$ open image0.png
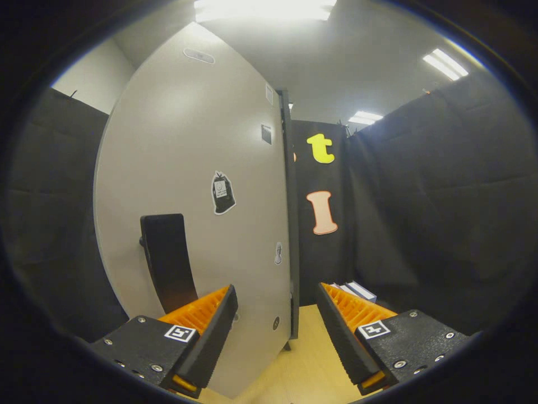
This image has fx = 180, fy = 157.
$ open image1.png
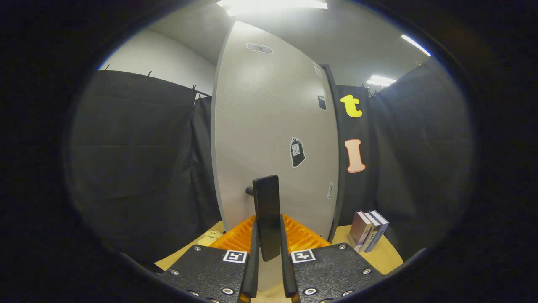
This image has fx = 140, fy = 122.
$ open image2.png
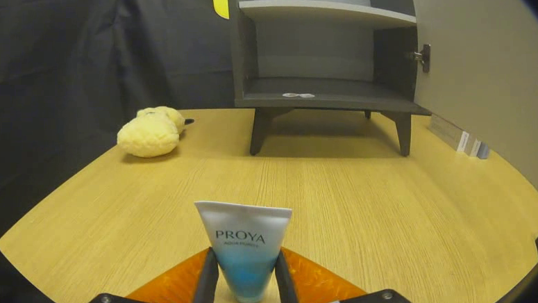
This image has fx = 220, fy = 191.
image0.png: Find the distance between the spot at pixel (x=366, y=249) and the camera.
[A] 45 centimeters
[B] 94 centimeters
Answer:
[B] 94 centimeters
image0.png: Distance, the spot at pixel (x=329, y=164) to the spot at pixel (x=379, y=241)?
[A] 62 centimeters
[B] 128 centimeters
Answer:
[A] 62 centimeters
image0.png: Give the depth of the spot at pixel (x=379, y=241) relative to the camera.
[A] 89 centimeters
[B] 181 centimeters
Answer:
[A] 89 centimeters
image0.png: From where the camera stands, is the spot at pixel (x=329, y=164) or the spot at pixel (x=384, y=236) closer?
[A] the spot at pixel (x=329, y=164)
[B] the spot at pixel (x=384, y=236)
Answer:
[B] the spot at pixel (x=384, y=236)
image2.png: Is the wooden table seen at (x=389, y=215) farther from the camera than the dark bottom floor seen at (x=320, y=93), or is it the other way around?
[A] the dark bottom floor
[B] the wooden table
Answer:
[A] the dark bottom floor
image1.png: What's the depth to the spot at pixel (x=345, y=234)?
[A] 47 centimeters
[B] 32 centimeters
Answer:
[A] 47 centimeters
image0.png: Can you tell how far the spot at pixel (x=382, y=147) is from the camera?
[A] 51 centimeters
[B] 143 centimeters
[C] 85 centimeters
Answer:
[C] 85 centimeters
